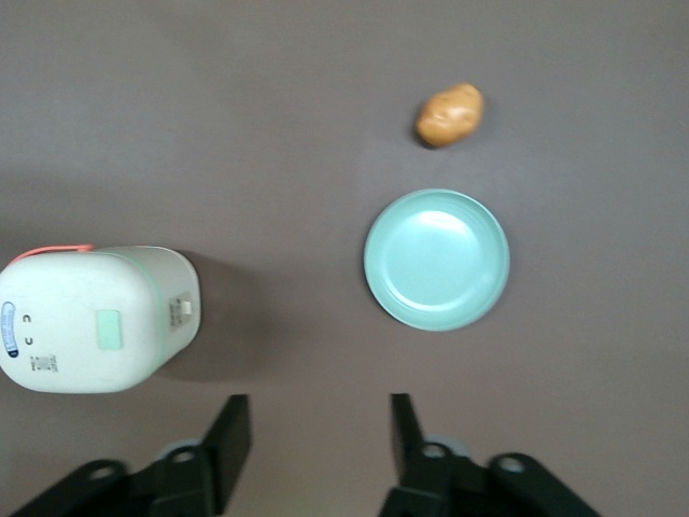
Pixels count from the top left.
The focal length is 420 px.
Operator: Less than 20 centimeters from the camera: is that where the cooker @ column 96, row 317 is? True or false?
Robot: false
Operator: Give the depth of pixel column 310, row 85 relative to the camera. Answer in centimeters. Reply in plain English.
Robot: The camera is separated from pixel column 310, row 85 by 58.7 centimeters.
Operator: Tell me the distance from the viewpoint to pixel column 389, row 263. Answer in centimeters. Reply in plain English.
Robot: The distance from the camera to pixel column 389, row 263 is 59.7 centimeters.
